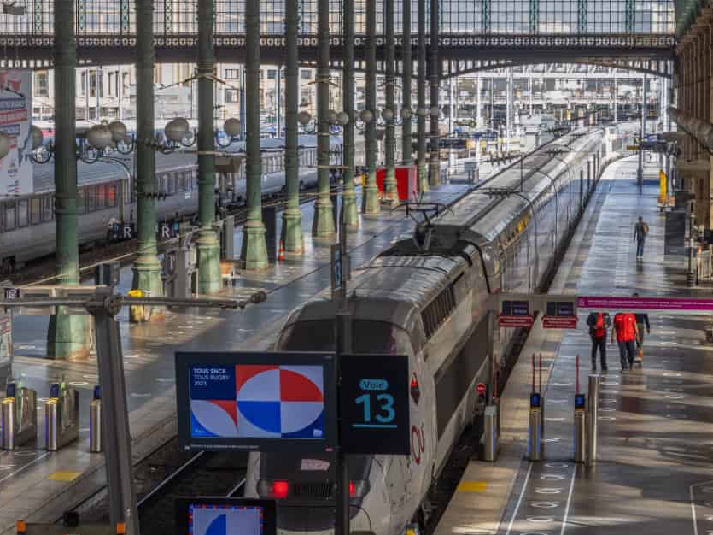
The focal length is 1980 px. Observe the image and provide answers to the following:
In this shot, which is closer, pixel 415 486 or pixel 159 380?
pixel 415 486

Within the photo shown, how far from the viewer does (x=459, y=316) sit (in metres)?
33.9

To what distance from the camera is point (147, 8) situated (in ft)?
160

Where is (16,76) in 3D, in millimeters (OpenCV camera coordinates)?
(-6638, -3729, 38902)

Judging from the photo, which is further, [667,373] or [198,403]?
[667,373]

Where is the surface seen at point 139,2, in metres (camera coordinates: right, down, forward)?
(-5.29, -6.47, 48.51)

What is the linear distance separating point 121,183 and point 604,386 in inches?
1463

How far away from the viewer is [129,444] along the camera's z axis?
23197 millimetres

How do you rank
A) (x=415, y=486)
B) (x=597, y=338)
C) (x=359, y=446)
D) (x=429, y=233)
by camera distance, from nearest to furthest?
1. (x=359, y=446)
2. (x=415, y=486)
3. (x=429, y=233)
4. (x=597, y=338)

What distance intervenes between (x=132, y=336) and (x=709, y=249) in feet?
69.2

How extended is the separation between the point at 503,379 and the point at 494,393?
158 inches

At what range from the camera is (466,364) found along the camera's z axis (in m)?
35.4

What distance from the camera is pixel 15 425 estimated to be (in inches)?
1375

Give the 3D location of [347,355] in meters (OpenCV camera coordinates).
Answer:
(-0.09, 0.95, 21.58)

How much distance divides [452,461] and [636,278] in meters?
28.9

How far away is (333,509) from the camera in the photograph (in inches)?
951

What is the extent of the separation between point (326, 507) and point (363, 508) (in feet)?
1.86

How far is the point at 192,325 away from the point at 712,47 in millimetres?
21933

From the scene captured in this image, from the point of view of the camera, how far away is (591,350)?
153ft

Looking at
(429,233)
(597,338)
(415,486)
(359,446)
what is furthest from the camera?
(597,338)

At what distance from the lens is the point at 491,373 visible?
4065 cm

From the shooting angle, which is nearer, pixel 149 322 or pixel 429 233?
pixel 429 233

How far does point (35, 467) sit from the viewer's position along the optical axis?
1302 inches
